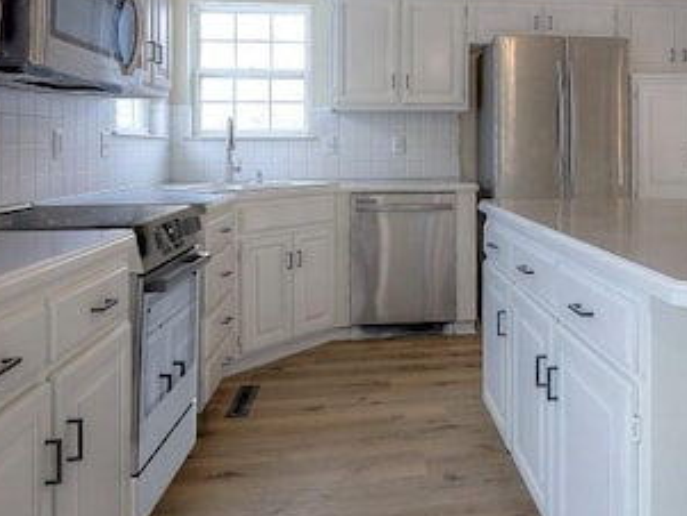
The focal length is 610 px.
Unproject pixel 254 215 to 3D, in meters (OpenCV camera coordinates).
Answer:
(-0.44, -0.25, 3.32)

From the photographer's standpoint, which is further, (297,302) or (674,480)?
(297,302)

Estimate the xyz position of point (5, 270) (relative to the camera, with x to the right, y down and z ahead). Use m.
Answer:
(-0.60, 0.01, 1.23)

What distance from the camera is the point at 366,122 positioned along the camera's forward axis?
4259mm

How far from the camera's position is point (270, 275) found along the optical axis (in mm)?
3454

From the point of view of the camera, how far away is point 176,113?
4.29 meters

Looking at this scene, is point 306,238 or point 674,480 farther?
point 306,238

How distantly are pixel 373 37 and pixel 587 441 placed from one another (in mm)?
3063

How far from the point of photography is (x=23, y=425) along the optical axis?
4.37ft

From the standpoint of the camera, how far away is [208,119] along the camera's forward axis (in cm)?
433

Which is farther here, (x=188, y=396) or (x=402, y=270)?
(x=402, y=270)

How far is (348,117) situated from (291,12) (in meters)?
0.84

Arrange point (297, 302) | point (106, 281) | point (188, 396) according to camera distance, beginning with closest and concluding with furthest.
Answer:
point (106, 281) → point (188, 396) → point (297, 302)

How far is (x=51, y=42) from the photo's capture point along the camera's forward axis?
185 cm

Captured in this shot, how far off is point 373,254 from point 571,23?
2.07 metres

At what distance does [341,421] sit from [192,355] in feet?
2.32

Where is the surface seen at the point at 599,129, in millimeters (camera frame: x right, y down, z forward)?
(1633, -817, 3566)

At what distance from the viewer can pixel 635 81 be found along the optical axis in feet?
11.8

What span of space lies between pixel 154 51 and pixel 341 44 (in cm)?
131

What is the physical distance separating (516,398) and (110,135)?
8.07ft

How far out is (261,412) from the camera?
292cm

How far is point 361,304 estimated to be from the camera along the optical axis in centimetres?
385

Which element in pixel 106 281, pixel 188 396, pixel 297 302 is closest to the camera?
pixel 106 281
